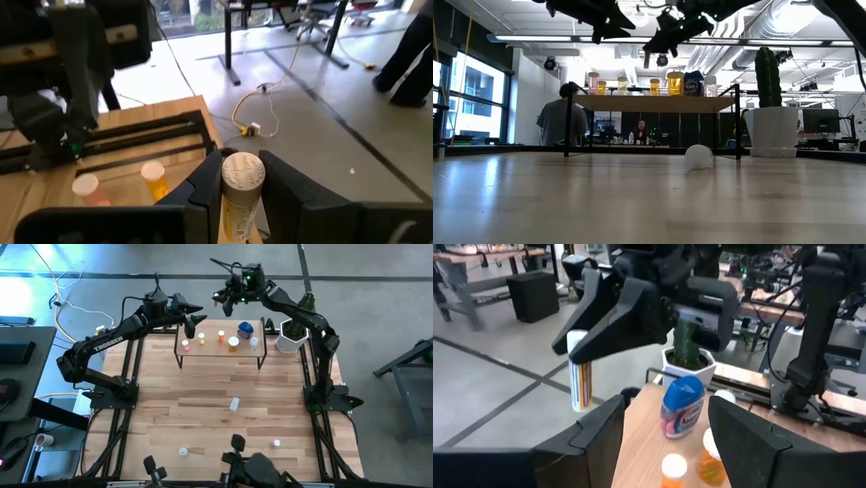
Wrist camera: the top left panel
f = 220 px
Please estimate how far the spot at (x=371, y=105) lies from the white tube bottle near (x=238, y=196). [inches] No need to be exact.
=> 97 in
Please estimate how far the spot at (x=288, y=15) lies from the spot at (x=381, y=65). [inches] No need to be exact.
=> 61 in
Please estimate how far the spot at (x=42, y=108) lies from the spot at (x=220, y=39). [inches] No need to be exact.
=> 124 in
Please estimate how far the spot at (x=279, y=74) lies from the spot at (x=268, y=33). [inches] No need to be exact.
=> 52 in
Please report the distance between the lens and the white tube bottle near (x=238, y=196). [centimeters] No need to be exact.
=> 9 cm
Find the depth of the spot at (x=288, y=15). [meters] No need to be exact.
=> 3.47 m
